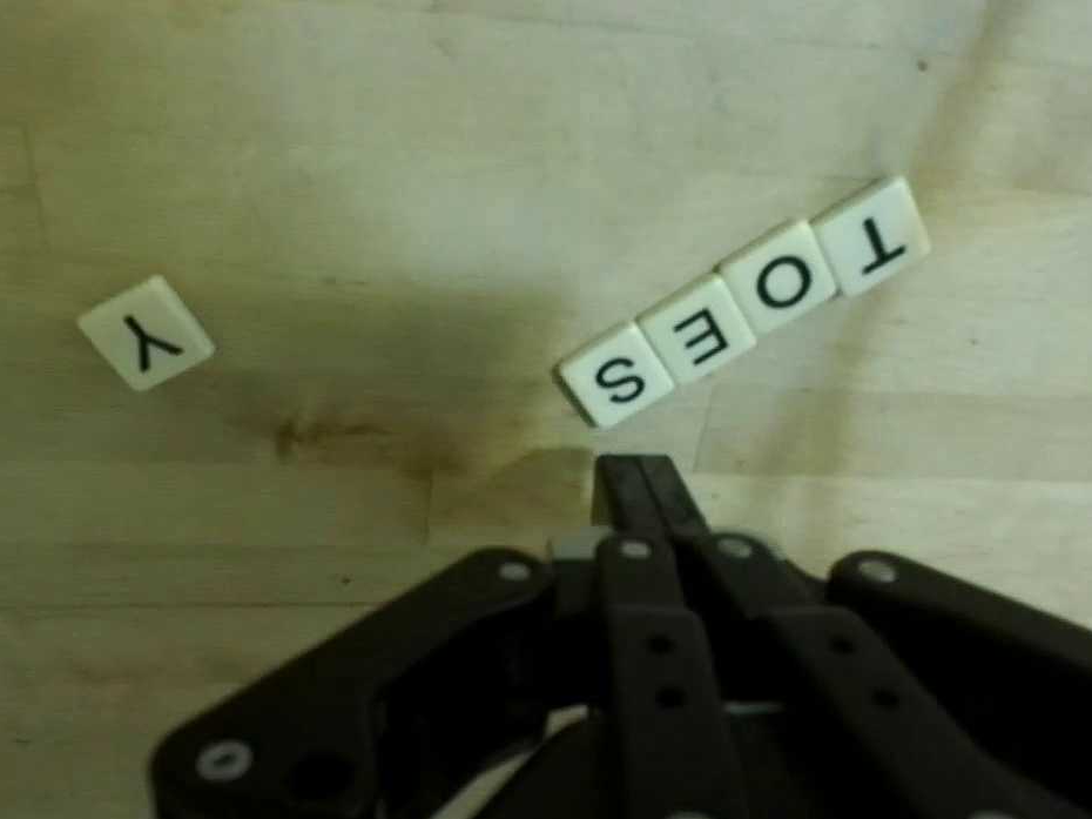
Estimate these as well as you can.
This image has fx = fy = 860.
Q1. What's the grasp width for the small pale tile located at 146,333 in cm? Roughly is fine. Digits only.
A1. 2

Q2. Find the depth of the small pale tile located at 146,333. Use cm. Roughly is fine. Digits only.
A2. 17

